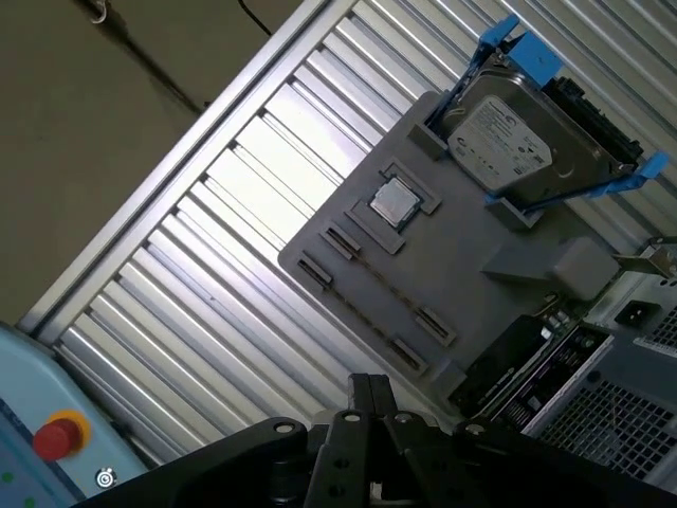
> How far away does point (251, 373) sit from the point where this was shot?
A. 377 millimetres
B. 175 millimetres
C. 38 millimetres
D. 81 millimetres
A
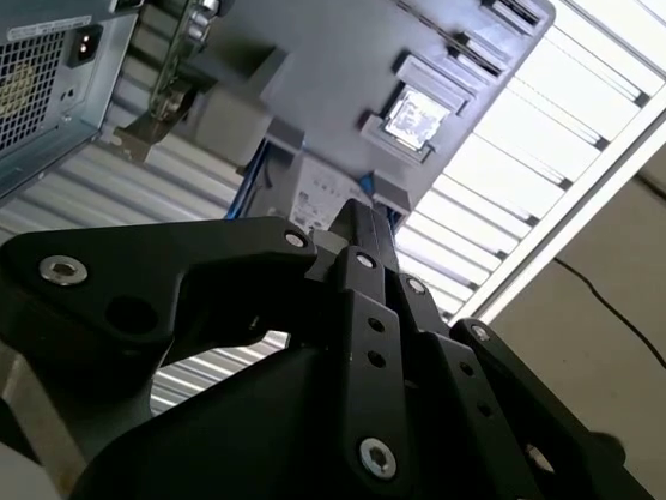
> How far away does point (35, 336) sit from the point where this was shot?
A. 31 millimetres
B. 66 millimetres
B
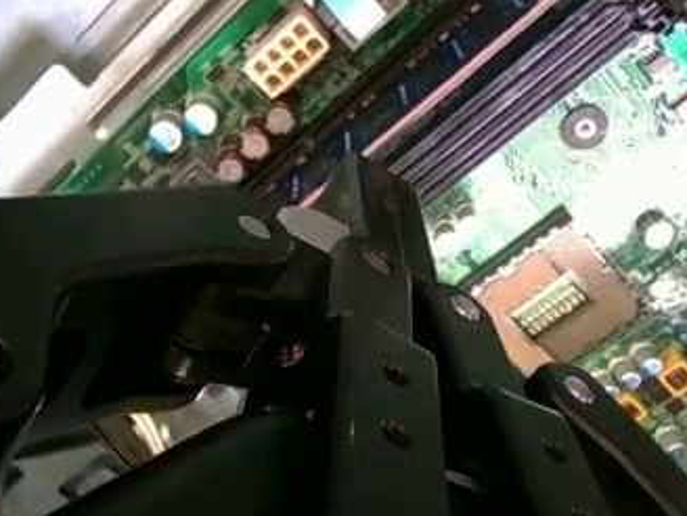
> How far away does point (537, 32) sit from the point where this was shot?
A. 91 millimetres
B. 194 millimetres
B
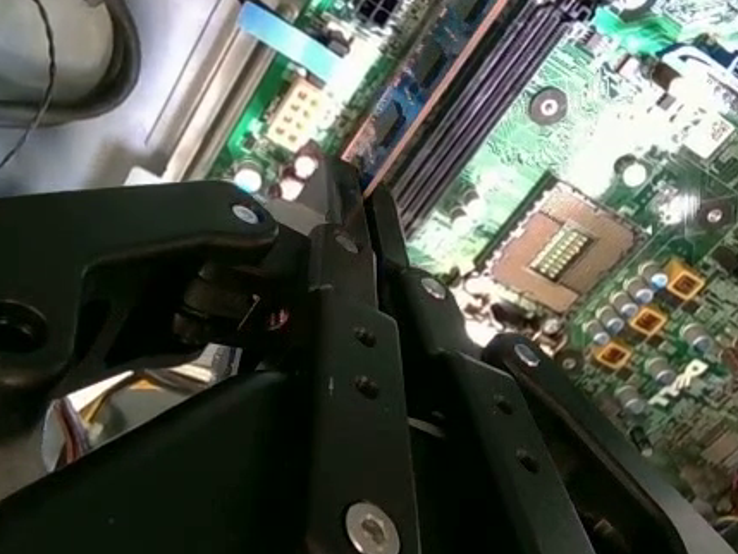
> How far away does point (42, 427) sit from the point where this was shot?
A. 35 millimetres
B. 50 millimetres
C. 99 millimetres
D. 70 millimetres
D
